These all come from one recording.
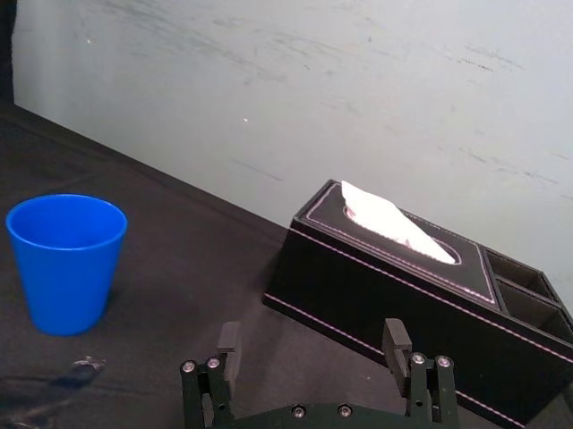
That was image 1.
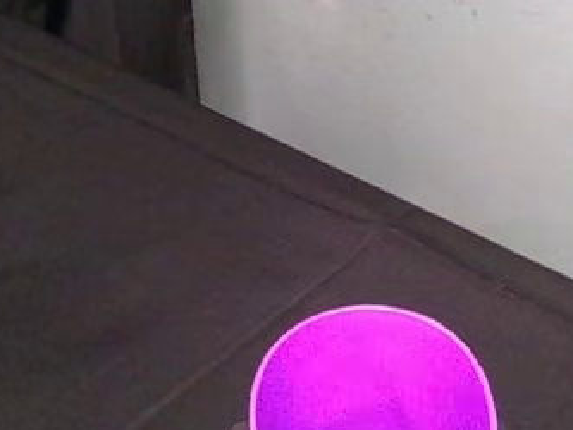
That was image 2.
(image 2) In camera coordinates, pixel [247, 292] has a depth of sixteen inches.
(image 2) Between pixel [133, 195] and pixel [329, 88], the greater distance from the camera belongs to pixel [329, 88].
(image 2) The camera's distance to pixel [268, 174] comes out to twenty inches.
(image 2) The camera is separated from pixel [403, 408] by seven inches.
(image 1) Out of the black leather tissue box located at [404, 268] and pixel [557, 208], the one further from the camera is pixel [557, 208].
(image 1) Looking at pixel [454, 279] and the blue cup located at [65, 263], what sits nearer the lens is the blue cup located at [65, 263].
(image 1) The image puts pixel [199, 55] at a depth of twenty-seven inches.
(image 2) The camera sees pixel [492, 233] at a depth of thirty inches.
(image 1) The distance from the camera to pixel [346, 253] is eleven inches.
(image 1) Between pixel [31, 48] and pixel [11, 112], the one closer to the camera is pixel [11, 112].
